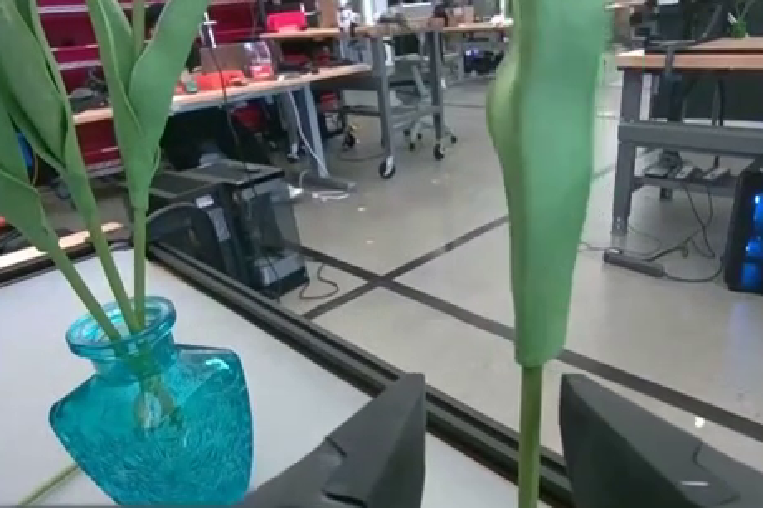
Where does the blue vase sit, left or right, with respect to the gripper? Left
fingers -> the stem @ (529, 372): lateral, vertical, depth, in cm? Right 0.6 cm, up 0.5 cm, back 0.0 cm
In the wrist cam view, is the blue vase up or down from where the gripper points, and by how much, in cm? Down 8.0 cm
